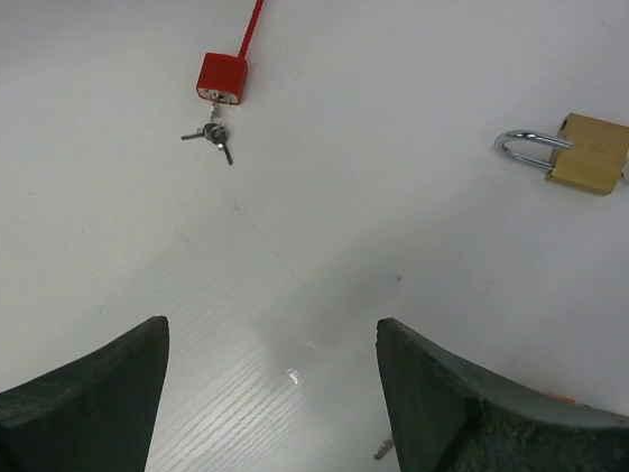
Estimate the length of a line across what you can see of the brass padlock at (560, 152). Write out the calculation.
Actual size ≈ 4.9 cm
Endpoints: (553, 181), (570, 114)
Size in the image = √((570 − 553)² + (181 − 114)²) = 69 px
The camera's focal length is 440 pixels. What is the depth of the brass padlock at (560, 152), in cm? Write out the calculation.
Depth = focal length × actual size / size in the image = 440 × 4.9 / 69 = 31.2 cm
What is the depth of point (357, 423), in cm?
30.0
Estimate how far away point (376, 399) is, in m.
0.300
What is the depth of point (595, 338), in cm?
28.8
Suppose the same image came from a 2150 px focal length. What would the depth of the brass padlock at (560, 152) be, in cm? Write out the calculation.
Depth = focal length × actual size / size in the image = 2150 × 4.9 / 69 = 152.7 cm
